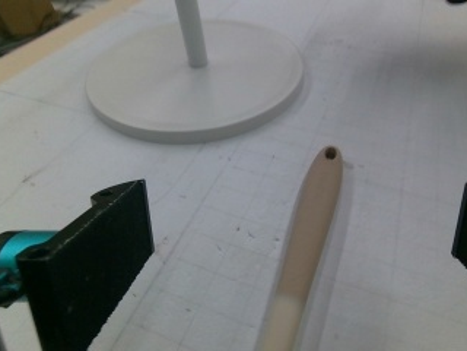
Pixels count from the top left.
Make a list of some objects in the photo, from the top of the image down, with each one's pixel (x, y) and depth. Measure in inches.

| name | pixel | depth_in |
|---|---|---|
| white round stand | [148, 87] | 11.2 |
| beige wooden handle utensil | [320, 190] | 7.9 |

